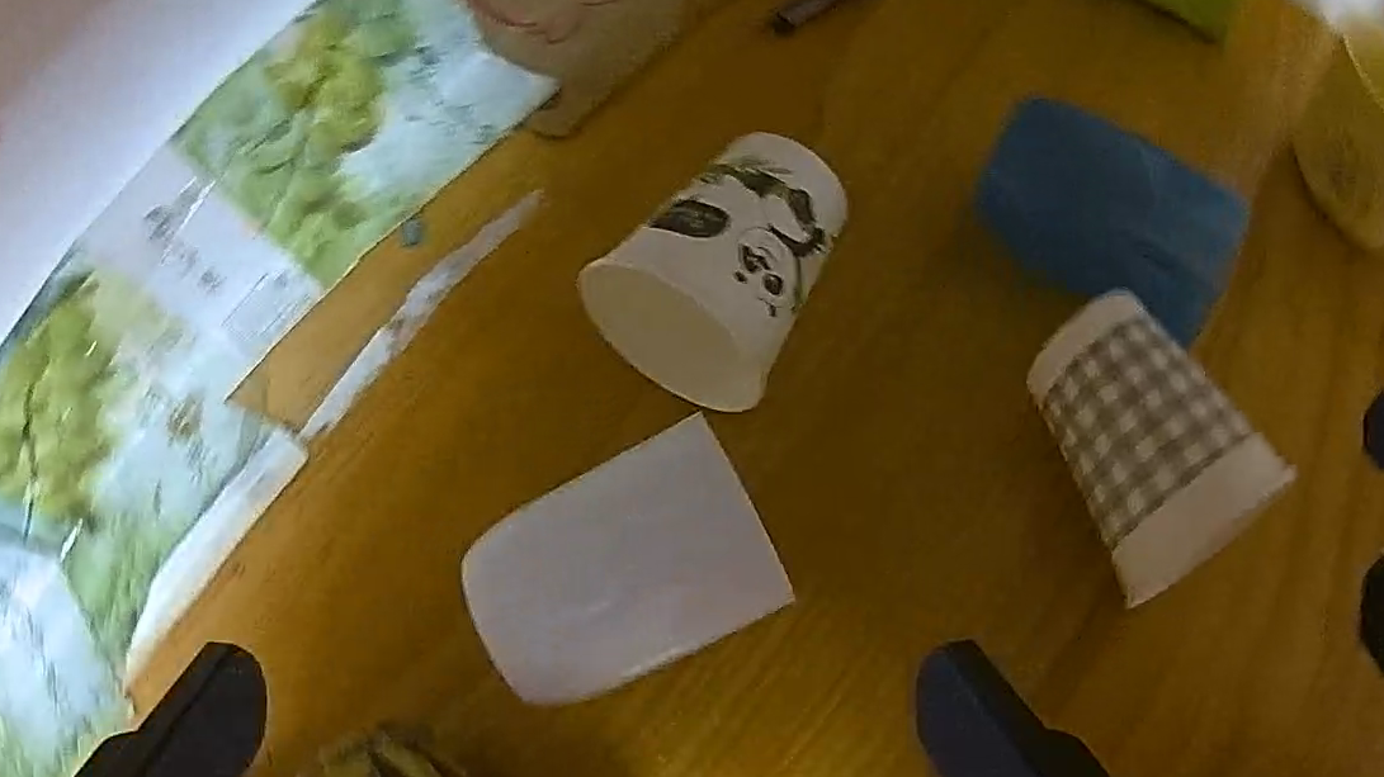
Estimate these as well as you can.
need width of the panda cup
Use cm. Answer: 6.0
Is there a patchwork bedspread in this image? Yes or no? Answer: No.
Where in the image can you see the grey checked cup? Answer: (1152, 444)
